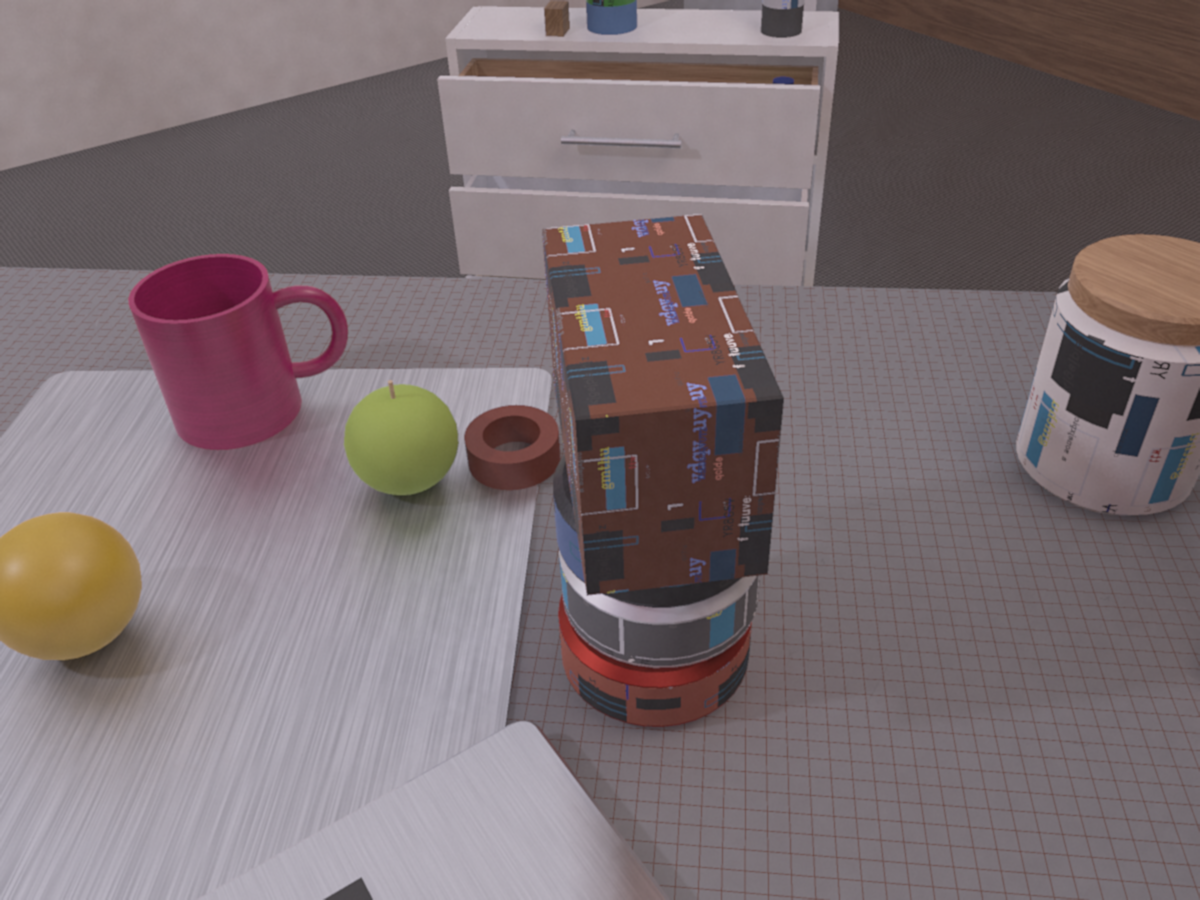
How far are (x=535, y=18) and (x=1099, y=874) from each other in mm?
1499

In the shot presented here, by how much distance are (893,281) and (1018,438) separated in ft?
6.795

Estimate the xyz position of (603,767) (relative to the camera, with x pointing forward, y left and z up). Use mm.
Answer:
(431, -1, -132)

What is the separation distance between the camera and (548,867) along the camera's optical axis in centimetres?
38.2

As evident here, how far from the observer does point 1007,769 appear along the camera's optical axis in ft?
1.387

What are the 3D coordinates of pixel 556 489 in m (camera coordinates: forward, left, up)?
(0.411, 0.017, -0.016)

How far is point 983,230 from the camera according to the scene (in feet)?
8.934

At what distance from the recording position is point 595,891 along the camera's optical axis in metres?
0.374

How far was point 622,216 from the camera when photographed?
1.529m

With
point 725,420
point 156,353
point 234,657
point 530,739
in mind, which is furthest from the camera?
point 156,353

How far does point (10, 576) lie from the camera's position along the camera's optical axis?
44.2 cm

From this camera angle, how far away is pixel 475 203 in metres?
1.559

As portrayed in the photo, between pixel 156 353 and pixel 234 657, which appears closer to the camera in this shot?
pixel 234 657

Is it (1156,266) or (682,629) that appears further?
(1156,266)

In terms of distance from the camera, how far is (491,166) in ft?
5.030

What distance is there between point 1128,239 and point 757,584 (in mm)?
269

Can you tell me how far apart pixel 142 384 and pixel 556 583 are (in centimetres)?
32.1
